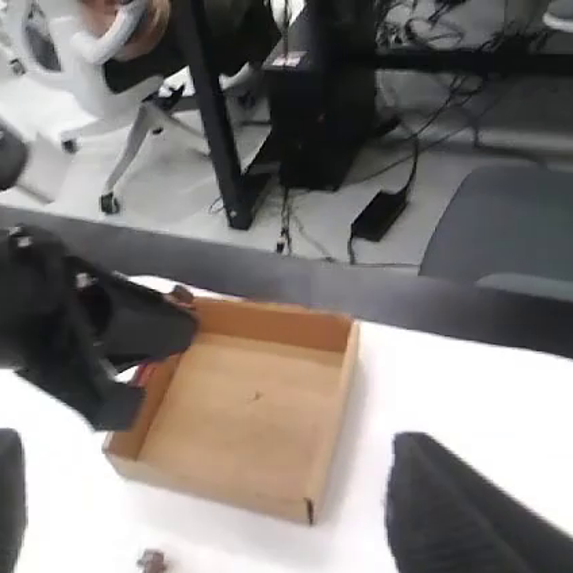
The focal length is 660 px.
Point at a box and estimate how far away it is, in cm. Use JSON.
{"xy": [212, 487], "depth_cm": 44.8}
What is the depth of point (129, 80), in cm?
168.9
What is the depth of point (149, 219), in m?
1.902
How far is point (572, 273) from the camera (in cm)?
91.8
